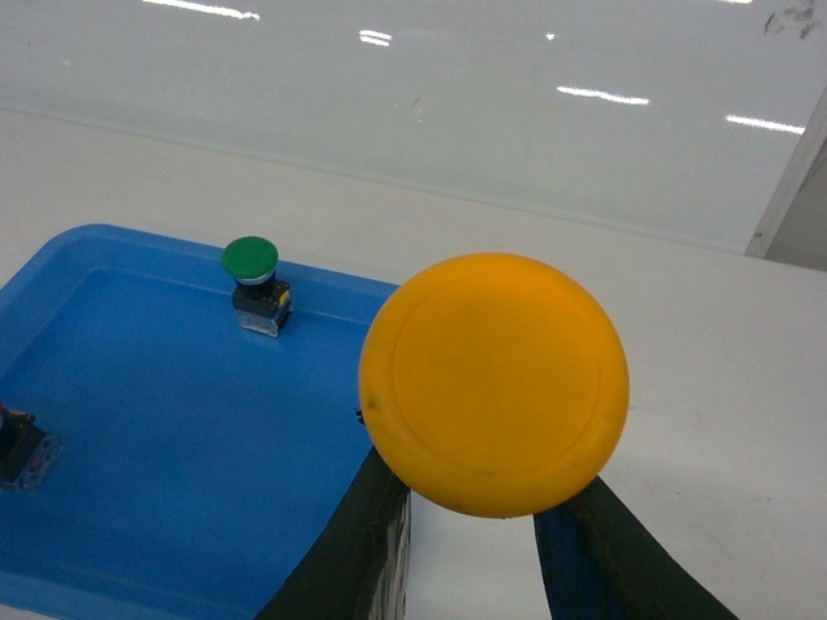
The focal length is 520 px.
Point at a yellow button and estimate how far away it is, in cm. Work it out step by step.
Location: (495, 375)
Edges: (359, 384), (628, 384)
Span in pixels = 628 - 359 = 269 px
Real span: about 3.7 cm
Distance from the camera = focal length * real span / span in pixels = 520 * 3.7 / 269 = 7.2 cm
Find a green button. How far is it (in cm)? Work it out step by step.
Location: (251, 257)
Edges: (222, 258), (277, 258)
Span in pixels = 277 - 222 = 55 px
Real span: about 3.6 cm
Distance from the camera = focal length * real span / span in pixels = 520 * 3.6 / 55 = 34.0 cm
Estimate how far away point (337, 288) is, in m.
0.396
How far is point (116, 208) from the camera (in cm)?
48.0
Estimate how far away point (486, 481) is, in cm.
6.5
